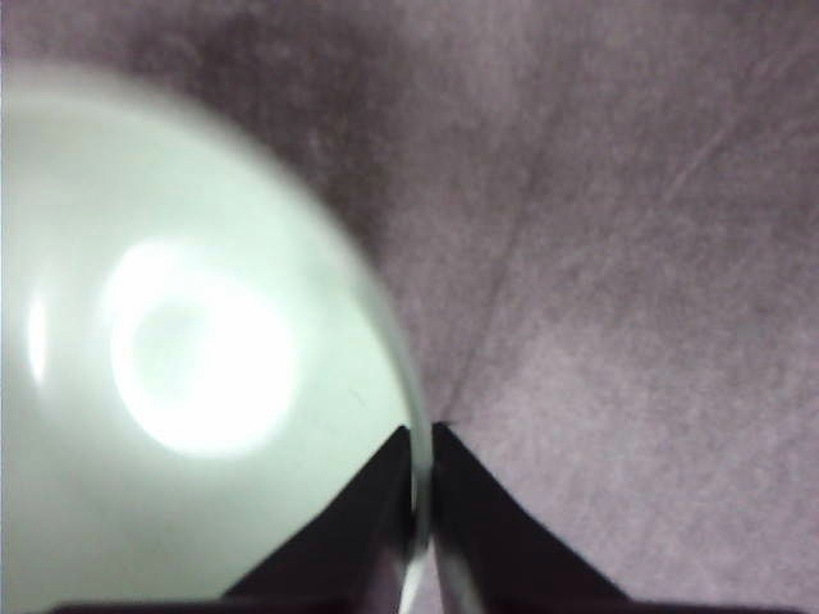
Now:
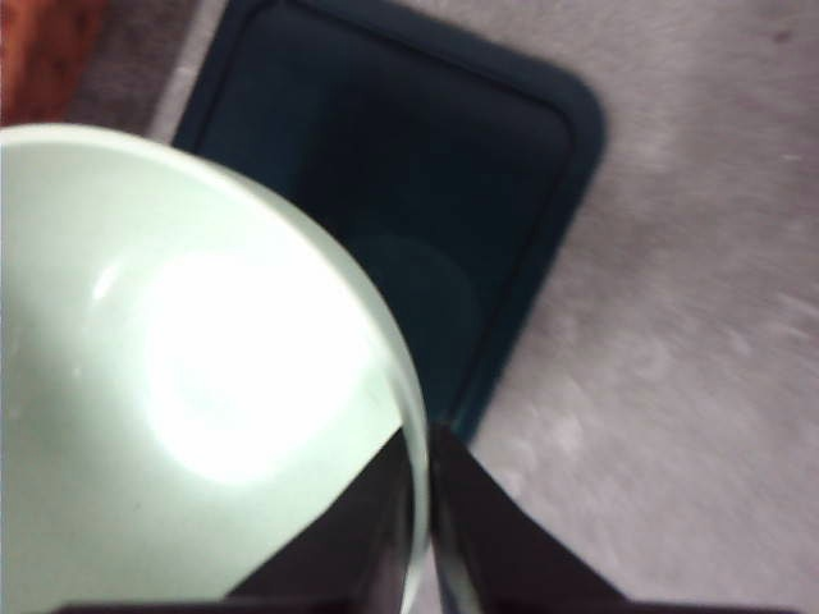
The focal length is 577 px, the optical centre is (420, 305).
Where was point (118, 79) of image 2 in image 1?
out of view
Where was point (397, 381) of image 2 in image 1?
moved
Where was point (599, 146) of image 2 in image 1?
out of view
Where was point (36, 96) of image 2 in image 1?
out of view
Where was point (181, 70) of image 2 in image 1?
out of view
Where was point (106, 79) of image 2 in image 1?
out of view
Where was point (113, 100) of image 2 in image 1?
out of view
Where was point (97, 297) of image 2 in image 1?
out of view
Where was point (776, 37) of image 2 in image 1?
out of view
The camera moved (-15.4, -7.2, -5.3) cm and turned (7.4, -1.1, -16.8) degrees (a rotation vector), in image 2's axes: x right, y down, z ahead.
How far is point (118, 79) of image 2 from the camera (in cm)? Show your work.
Match in image 1: out of view, so can't triangulate
Depth ≈ 24.4 cm
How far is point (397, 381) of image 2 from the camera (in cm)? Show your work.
Match in image 1: it moved, so can't triangulate
Depth ≈ 10.3 cm
